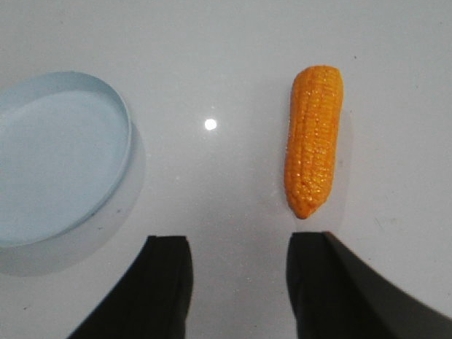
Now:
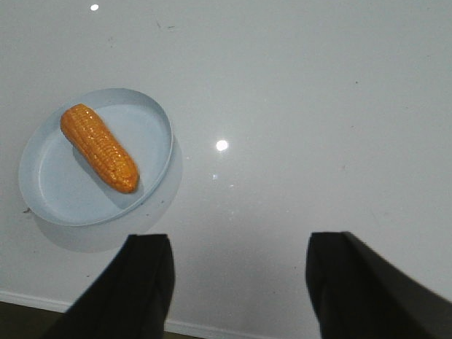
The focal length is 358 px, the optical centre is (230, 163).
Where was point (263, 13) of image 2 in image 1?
out of view
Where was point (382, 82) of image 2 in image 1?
[384, 56]
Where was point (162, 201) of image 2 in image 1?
[119, 210]
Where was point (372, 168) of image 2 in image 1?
[374, 162]
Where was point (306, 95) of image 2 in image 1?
[292, 74]
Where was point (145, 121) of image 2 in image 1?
[99, 111]
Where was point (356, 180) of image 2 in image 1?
[353, 178]
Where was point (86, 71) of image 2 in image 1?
[31, 52]
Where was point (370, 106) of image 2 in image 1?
[370, 85]
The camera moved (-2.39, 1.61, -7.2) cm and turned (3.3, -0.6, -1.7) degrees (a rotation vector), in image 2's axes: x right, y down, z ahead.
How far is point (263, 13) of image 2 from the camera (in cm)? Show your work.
Same point in image 1: out of view, so can't triangulate
Estimated depth ≈ 51.7 cm
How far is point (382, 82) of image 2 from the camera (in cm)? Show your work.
Same point in image 1: (384, 56)
Lens distortion: small
Without the rotation = (384, 56) rotated by (-3.3, 0.6, 1.7) degrees = (389, 82)
Shift in x = 389 − 382 = 7 px, too small to triangulate
Estimated depth ≈ 42.8 cm
